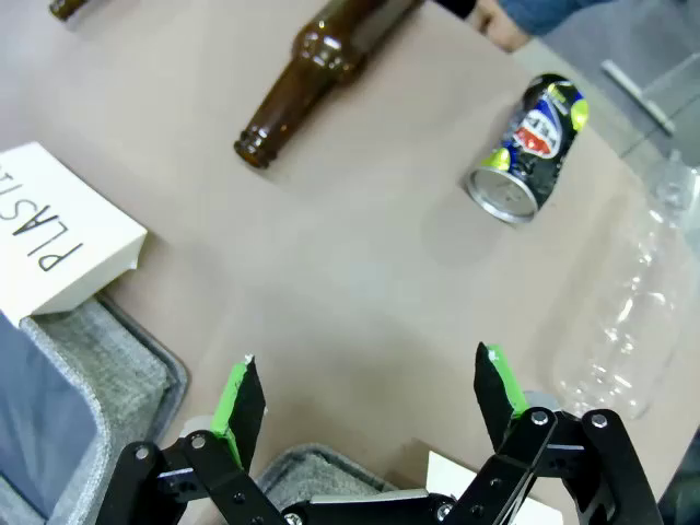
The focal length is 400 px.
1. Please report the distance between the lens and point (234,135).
It's 10.0 inches away.
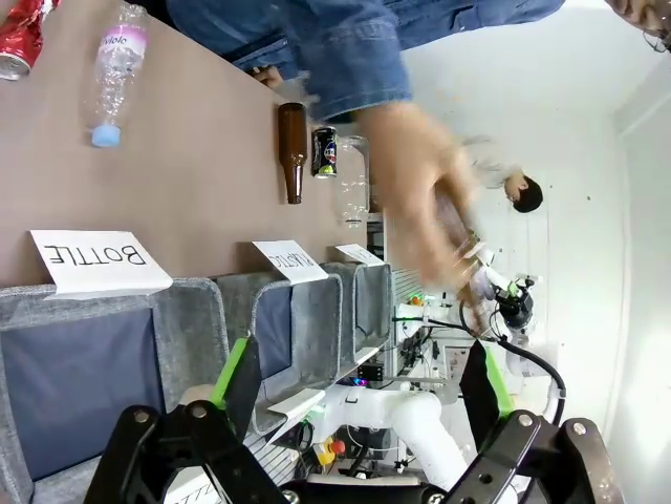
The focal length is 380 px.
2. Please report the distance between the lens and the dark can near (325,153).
It's 32.5 inches away.
